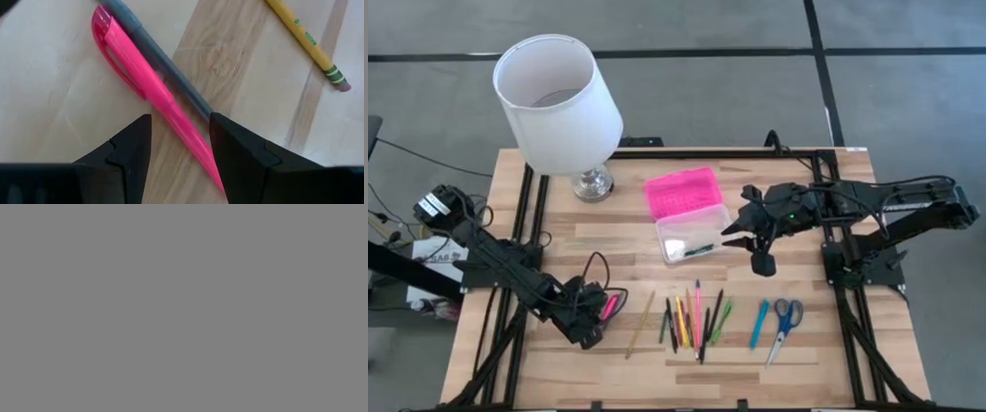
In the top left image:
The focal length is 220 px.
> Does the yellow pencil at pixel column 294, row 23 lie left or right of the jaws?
Going by the photo, right.
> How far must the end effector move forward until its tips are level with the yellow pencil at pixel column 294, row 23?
The yellow pencil at pixel column 294, row 23 is 5.0 cm ahead.
